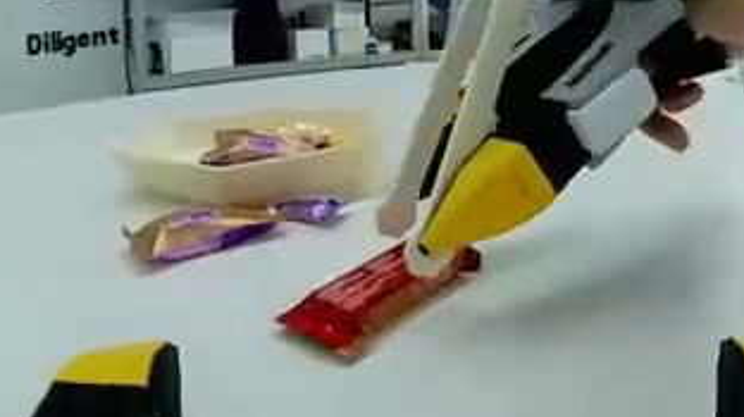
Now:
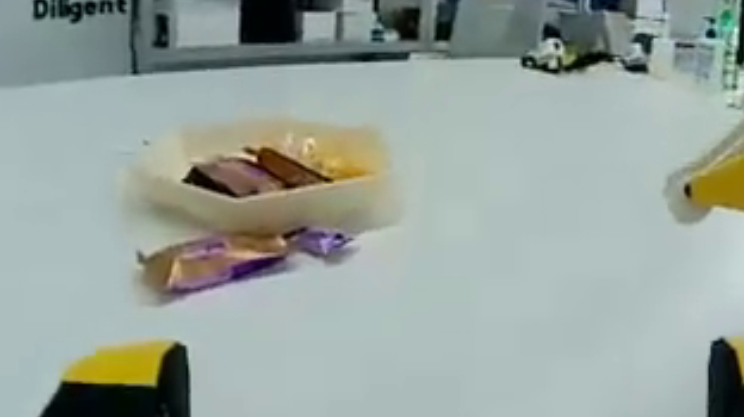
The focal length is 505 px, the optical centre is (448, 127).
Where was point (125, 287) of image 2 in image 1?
[111, 262]
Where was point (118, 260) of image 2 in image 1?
[104, 241]
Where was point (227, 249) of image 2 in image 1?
[214, 217]
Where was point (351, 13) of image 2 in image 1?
[344, 28]
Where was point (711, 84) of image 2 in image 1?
hidden
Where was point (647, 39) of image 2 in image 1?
hidden
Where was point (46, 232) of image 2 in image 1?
[36, 224]
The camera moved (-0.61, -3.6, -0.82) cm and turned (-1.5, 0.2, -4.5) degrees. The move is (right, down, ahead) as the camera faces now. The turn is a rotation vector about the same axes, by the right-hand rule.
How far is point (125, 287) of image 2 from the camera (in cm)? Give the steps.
In image 1: (111, 262)
Lens distortion: too large to triangulate
Depth ≈ 22.6 cm
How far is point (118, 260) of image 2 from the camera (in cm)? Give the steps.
In image 1: (104, 241)
Lens distortion: too large to triangulate
Depth ≈ 25.1 cm
